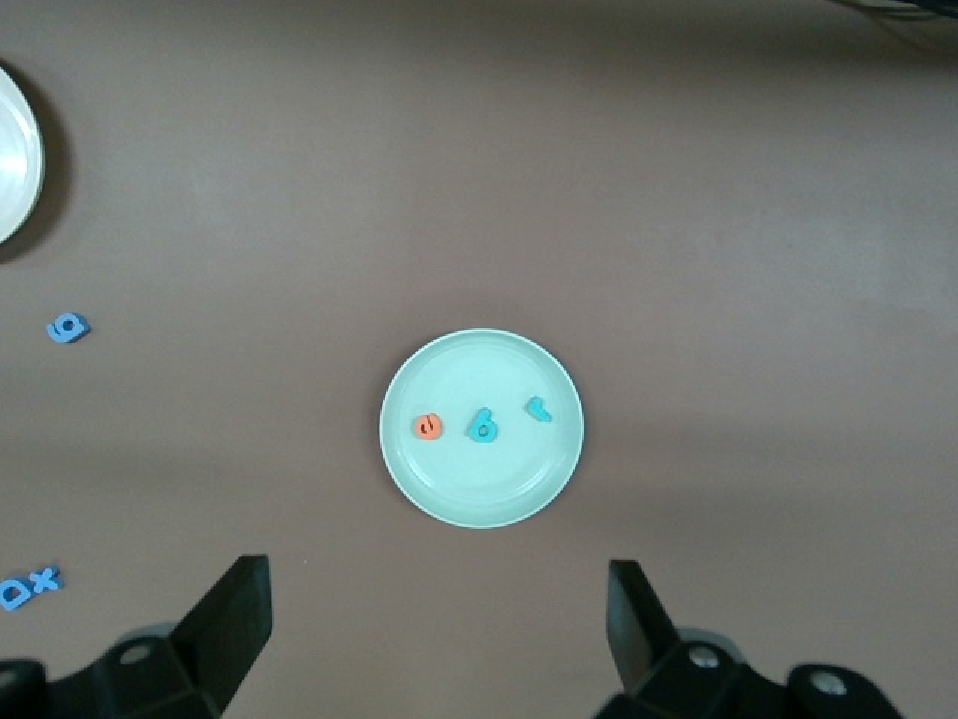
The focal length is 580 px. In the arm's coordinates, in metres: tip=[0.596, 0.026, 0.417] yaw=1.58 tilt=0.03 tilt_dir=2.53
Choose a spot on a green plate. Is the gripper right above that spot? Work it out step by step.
Green plate: at (481, 487)
Where the gripper would land: (461, 382)
Gap right in the image: about 0.018 m
Gap up in the image: about -0.108 m
Image right, in the arm's axes = (cos(yaw), sin(yaw)) = (cos(1.58), sin(1.58)) = (-0.009, 1.000)
Image up, in the arm's axes = (-sin(yaw), cos(yaw)) = (-1.000, -0.009)
Move = gap right * image right + gap up * image up = 0.018 * (-0.009, 1.000) + (-0.108) * (-1.000, -0.009) = (0.108, 0.019) m
New position = tip + move = (0.596, 0.026) + (0.108, 0.019) = (0.704, 0.045) m
Length of the move = sqrt(0.108^2 + 0.019^2) = 0.110 m
Lined up (within 0.02 m)? 0.110 >= 0.02, so no
